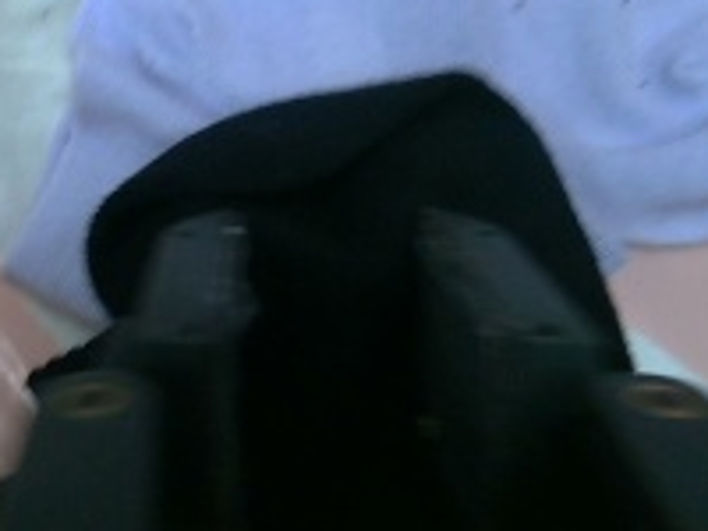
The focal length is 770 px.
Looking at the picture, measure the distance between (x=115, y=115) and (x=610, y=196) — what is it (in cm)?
8.9

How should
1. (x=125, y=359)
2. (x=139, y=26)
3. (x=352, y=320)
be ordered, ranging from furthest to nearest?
(x=139, y=26)
(x=352, y=320)
(x=125, y=359)

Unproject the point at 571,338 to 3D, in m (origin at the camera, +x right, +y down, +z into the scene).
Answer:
(0.021, 0.007, 0.077)

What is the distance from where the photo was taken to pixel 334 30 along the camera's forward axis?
13.7 cm

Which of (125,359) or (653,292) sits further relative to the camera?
(653,292)

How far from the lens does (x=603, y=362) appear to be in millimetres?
78

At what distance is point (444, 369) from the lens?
0.09m

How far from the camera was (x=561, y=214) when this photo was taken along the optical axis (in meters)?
0.11

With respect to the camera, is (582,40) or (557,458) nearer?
(557,458)

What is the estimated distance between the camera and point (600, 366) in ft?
0.25

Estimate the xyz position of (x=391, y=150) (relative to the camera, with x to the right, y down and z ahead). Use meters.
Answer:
(0.005, -0.015, 0.101)

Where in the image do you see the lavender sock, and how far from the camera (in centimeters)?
[575, 1], 14.7 centimeters

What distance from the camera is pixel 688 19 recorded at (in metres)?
0.15

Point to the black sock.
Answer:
(345, 153)

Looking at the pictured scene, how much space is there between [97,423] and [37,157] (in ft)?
0.26

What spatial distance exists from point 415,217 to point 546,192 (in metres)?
0.02

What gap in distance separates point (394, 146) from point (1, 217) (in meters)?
0.07

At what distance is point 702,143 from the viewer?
0.14 meters

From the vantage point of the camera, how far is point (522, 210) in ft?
0.35
